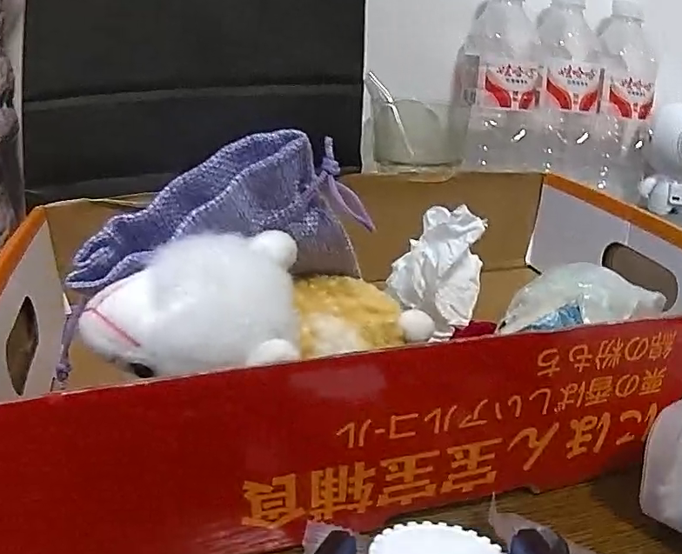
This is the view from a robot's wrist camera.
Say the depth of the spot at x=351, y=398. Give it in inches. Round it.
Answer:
Roughly 7 in.
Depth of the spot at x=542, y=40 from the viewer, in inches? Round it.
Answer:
Roughly 22 in.
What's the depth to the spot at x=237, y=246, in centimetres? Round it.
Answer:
Roughly 18 cm.
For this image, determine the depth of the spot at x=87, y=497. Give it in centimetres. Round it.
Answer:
Roughly 16 cm.
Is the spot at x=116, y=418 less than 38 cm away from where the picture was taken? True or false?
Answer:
True.
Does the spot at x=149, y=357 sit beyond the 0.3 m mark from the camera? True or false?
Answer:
False.
